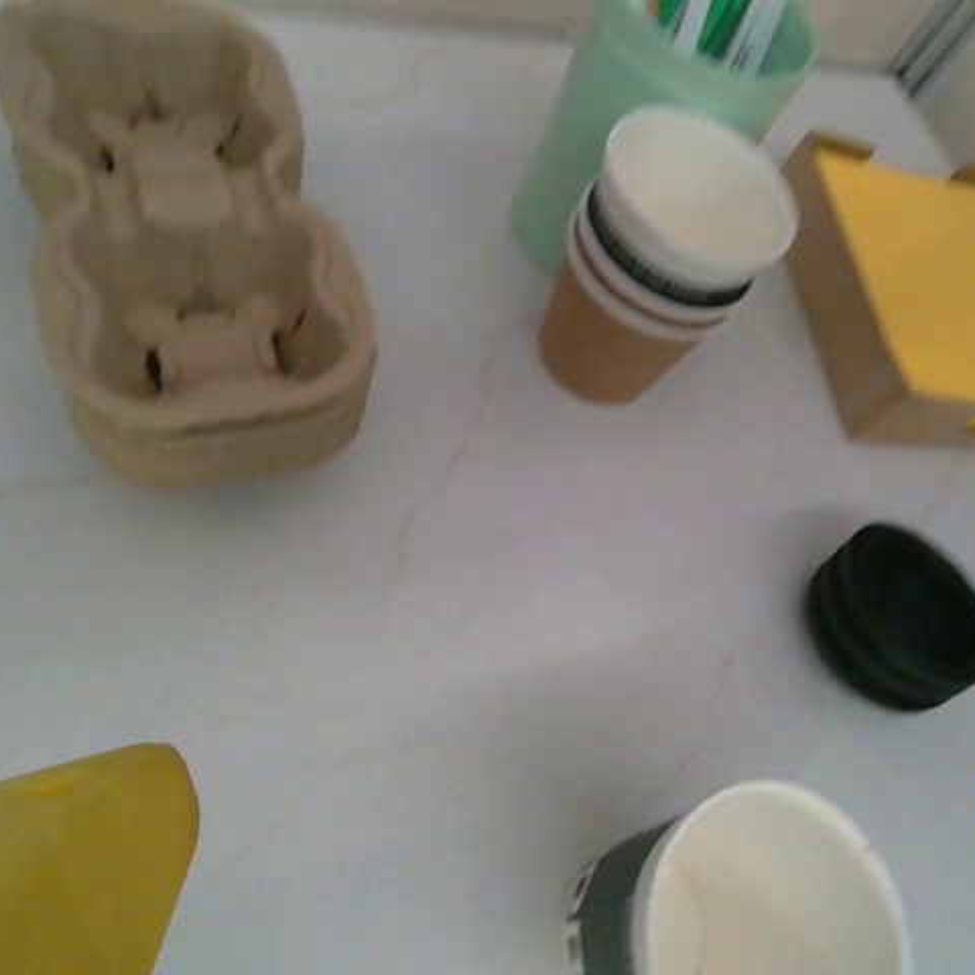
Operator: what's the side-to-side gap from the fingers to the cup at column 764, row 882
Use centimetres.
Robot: Roughly 6.5 centimetres to the right for the cup at column 764, row 882.
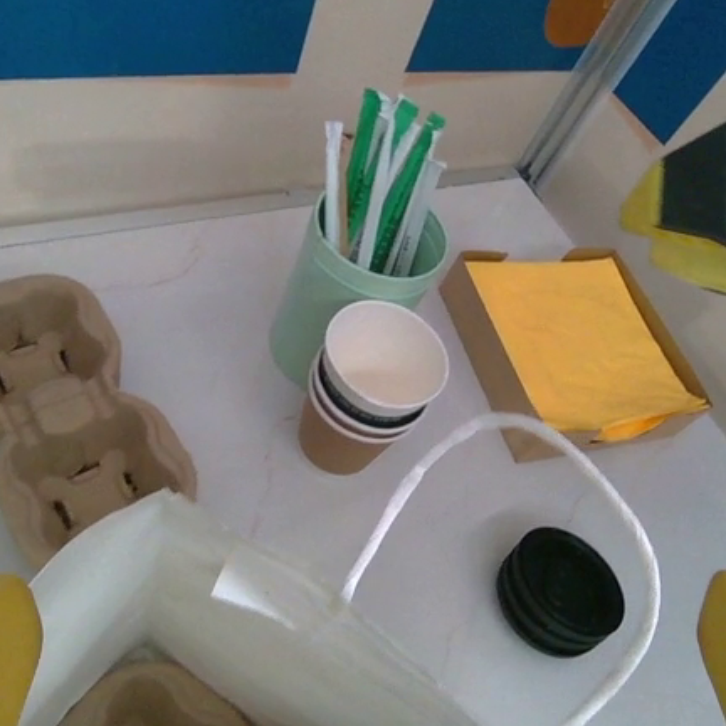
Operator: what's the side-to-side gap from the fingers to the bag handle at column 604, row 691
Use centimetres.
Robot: Roughly 6.9 centimetres to the right for the bag handle at column 604, row 691.
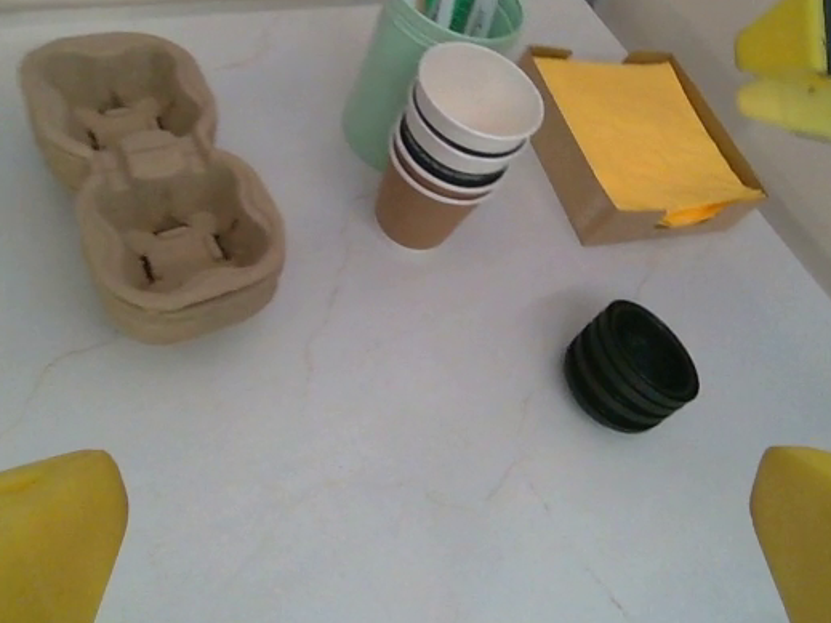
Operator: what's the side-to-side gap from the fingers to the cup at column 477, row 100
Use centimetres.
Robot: Roughly 3.1 centimetres to the right for the cup at column 477, row 100.
